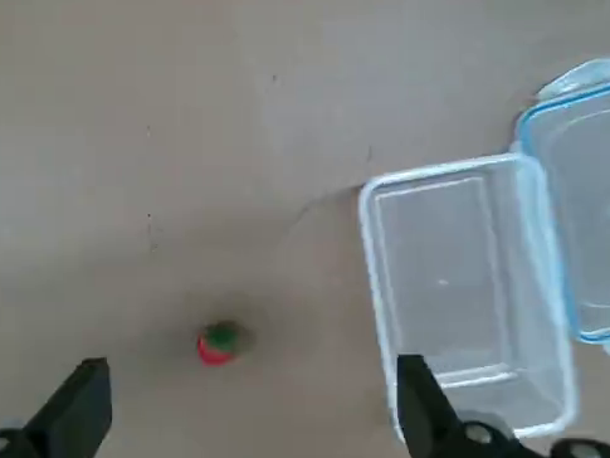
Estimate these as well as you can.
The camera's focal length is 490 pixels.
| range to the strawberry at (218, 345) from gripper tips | 26.0 centimetres |
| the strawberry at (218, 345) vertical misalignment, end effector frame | 10.3 centimetres down |
